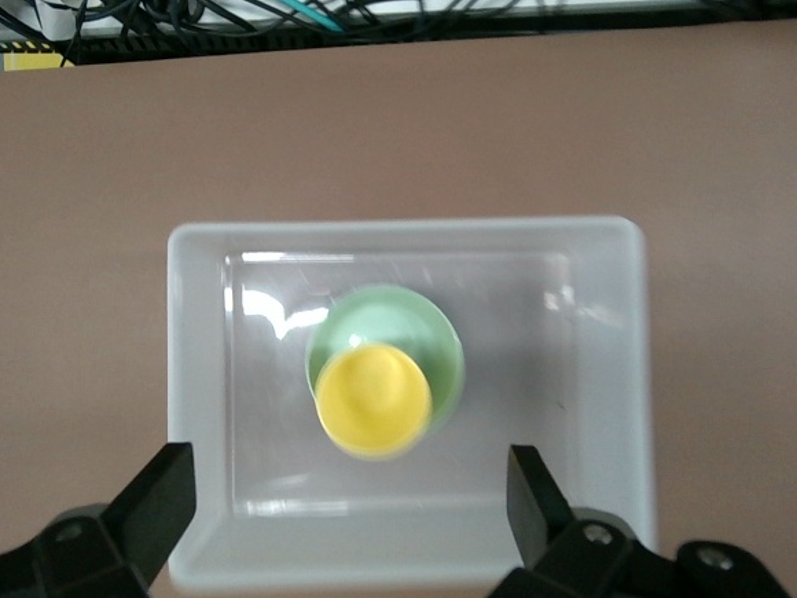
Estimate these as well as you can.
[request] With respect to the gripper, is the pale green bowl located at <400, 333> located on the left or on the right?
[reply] I'm going with right.
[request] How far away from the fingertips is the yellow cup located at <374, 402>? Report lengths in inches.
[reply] About 8 inches from the yellow cup located at <374, 402>.
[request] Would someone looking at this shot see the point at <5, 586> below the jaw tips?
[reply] Yes.
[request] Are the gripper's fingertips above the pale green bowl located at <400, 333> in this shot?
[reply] No.
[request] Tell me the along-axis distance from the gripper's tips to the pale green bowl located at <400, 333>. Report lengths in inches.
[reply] 10 inches from the fingertips.
